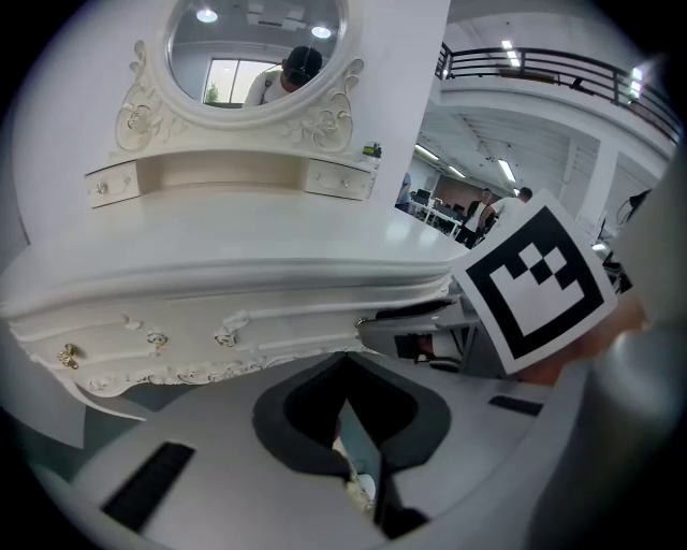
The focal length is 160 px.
I'm wondering how far the spot at pixel x=215, y=193 is from the spot at pixel x=254, y=240. (Unit: mm)
231
Please compute the straight-line distance between the spot at pixel x=254, y=302 and the spot at pixel x=254, y=262. (Unit: mm)
38
What depth would a depth sensor at the camera report for the spot at pixel x=215, y=193 in mm?
239
The spot at pixel x=254, y=302 — depth in mm?
125
Which one's nearer, the spot at pixel x=280, y=199 or the spot at pixel x=254, y=240?
spot at pixel x=254, y=240
What depth would a depth sensor at the camera report for the spot at pixel x=433, y=345 in mm?
98
ok so the spot at pixel x=254, y=262 and the spot at pixel x=248, y=214, which one is further away from the camera in this shot
spot at pixel x=248, y=214
